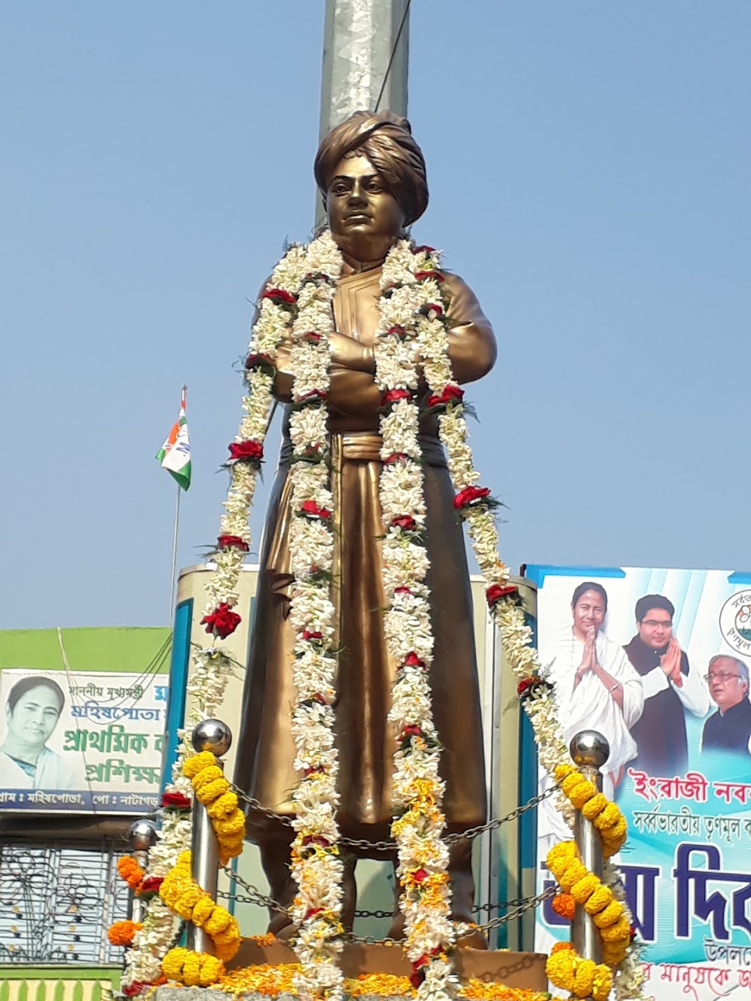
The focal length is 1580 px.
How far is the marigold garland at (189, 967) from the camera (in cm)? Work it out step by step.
Opposite edges: (162, 960), (223, 976)
Real span ≈ 20.6 cm
Apparent span = √((223 - 162)² + (976 - 960)²) = 63 px
Depth = focal length · real span / apparent span = 1580 · 20.6 / 63 = 516.6 cm
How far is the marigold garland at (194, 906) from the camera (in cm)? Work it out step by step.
Opposite edges: (170, 869), (232, 958)
Real span ≈ 36.4 cm
Apparent span = √((232 - 170)² + (958 - 869)²) = 108 px
Depth = focal length · real span / apparent span = 1580 · 36.4 / 108 = 532.5 cm
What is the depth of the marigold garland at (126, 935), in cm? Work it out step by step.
Opposite edges: (108, 929), (141, 929)
Real span ≈ 12.1 cm
Apparent span = 141 - 108 = 33 px
Depth = focal length · real span / apparent span = 1580 · 12.1 / 33 = 579.3 cm
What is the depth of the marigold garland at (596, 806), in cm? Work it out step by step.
Opposite edges: (561, 763), (619, 850)
Real span ≈ 36.5 cm
Apparent span = √((619 - 561)² + (850 - 763)²) = 105 px
Depth = focal length · real span / apparent span = 1580 · 36.5 / 105 = 549.2 cm
